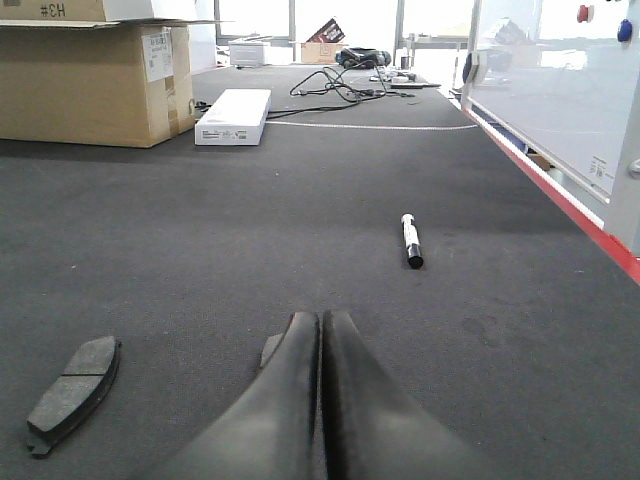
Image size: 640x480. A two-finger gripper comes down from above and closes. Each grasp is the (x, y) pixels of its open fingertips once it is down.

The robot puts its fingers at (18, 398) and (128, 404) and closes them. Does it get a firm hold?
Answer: Yes

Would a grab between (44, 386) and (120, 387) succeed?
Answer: Yes

